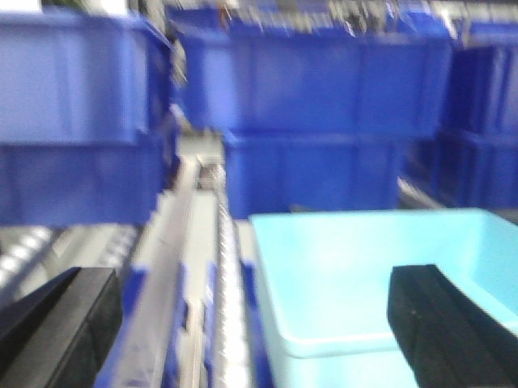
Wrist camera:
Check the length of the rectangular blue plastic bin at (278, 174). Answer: roughly 31.1 cm
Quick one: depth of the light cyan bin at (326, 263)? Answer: roughly 52.8 cm
